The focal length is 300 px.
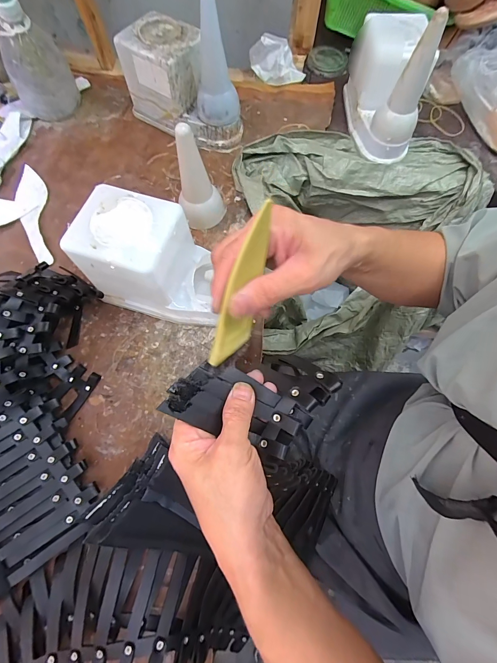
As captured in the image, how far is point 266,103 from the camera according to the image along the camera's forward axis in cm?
58.9

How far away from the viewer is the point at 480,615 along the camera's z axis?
193 mm

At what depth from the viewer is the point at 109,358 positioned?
1.337 feet

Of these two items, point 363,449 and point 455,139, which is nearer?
point 363,449

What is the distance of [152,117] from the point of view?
56.0cm

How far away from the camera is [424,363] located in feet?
0.947

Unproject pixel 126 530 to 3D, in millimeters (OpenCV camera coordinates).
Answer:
(-118, 194, 294)

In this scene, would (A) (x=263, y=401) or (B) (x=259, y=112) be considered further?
(B) (x=259, y=112)

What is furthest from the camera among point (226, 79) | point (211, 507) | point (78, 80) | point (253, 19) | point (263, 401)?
point (253, 19)

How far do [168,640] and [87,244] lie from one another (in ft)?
1.296

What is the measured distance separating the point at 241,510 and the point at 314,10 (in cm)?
80.8

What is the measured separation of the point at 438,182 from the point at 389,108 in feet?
0.471

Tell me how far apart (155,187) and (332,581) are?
2.108 feet

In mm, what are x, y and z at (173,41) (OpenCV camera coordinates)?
(-113, -437, 472)

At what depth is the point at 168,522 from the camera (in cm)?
31.3

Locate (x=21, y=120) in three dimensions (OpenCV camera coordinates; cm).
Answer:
(-40.7, -37.8, 56.5)

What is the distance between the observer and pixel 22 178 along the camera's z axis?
518mm

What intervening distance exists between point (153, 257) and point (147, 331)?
12.6 centimetres

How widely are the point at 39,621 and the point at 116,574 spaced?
0.329ft

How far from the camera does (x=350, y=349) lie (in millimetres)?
828

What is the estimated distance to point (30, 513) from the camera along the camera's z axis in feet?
1.046

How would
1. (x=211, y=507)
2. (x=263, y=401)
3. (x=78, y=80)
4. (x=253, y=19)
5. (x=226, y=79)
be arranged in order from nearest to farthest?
(x=211, y=507), (x=263, y=401), (x=226, y=79), (x=78, y=80), (x=253, y=19)

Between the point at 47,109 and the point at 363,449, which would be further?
the point at 47,109
